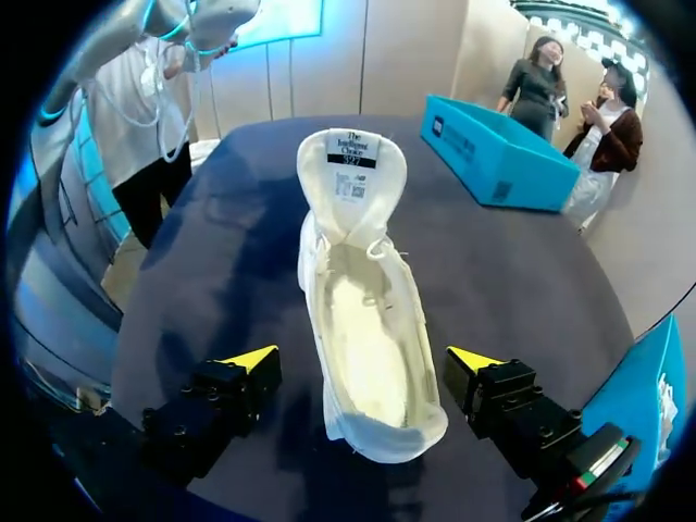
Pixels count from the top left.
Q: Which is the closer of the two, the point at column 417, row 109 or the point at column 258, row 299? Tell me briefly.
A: Closer: the point at column 258, row 299
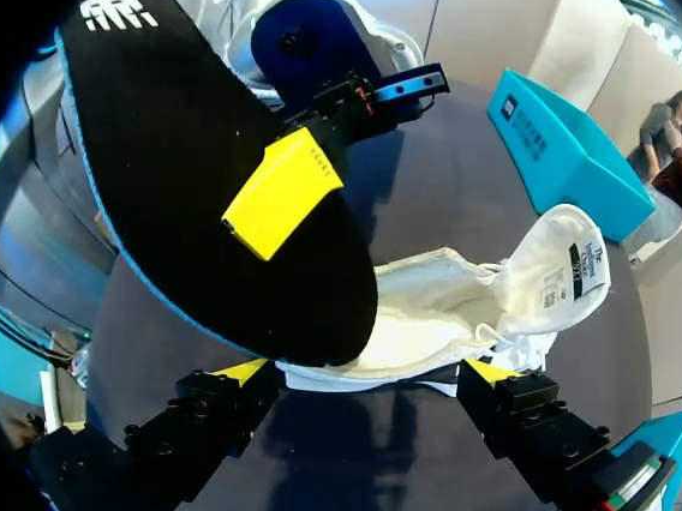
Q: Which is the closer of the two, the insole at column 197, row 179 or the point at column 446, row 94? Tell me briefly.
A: Closer: the insole at column 197, row 179
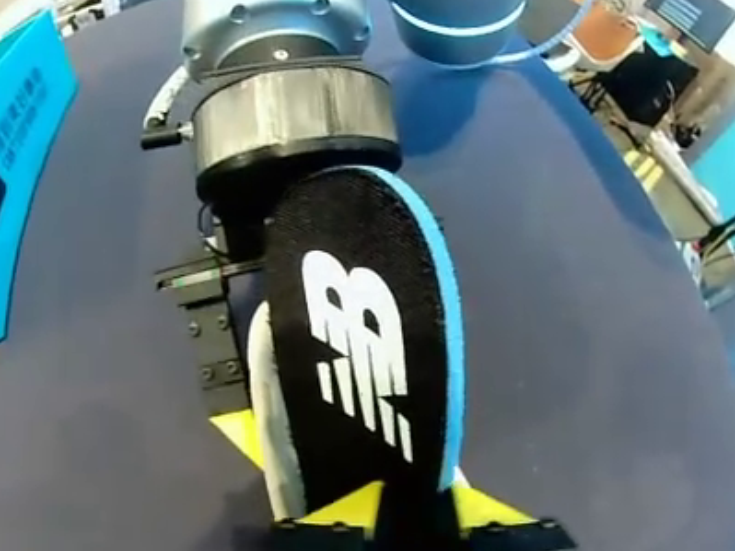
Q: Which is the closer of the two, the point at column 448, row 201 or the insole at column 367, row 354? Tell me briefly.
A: Closer: the insole at column 367, row 354
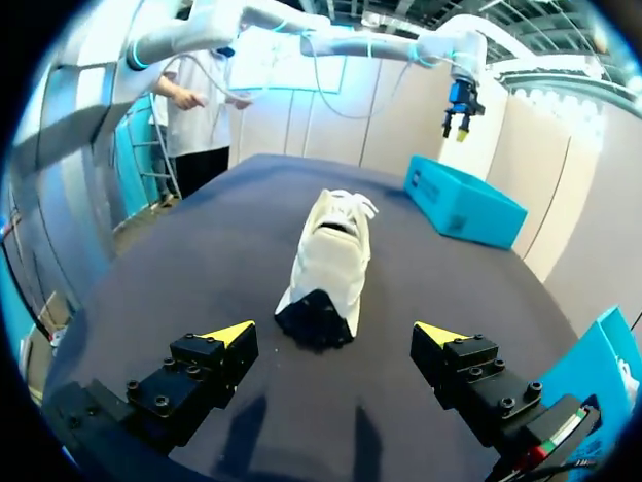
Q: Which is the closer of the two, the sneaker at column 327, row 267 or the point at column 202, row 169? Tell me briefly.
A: Closer: the sneaker at column 327, row 267
